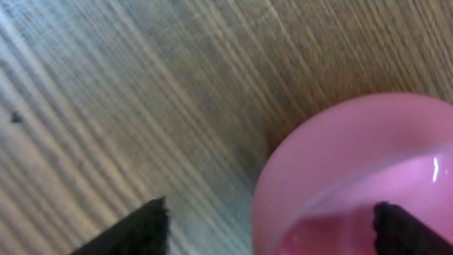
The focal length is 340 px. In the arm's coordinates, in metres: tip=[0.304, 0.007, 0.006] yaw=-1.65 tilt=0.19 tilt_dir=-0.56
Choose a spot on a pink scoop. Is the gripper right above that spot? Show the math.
Pink scoop: at (393, 147)
Where the gripper would land: (270, 184)
Error right in the image: about 0.019 m
Error up in the image: about 0.034 m
Image right, in the arm's axes = (cos(yaw), sin(yaw)) = (cos(-1.65), sin(-1.65)) = (-0.079, -0.997)
Image up, in the arm's axes = (-sin(yaw), cos(yaw)) = (0.997, -0.079)
Move = error right * image right + error up * image up = 0.019 * (-0.079, -0.997) + 0.034 * (0.997, -0.079) = (0.032, -0.022) m
Goal = tip + move = (0.304, 0.007) + (0.032, -0.022) = (0.336, -0.015) m
Length of the move = sqrt(0.032^2 + (-0.022)^2) = 0.039 m
Lined up (within 0.02 m)? 0.039 >= 0.02, so no
